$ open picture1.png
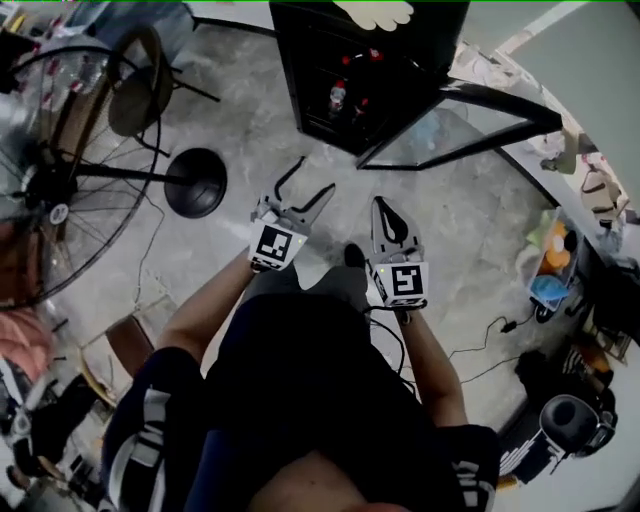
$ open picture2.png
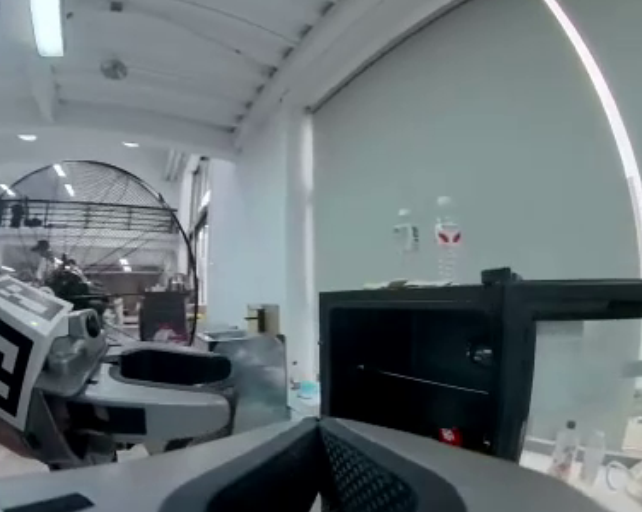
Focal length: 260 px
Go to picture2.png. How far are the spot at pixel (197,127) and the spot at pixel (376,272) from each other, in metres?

2.70

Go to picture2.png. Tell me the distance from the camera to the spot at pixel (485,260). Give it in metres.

0.96

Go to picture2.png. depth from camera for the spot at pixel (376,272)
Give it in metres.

1.43

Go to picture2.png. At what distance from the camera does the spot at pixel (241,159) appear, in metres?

2.85

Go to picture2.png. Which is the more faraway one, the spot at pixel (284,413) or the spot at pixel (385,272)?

spot at pixel (284,413)

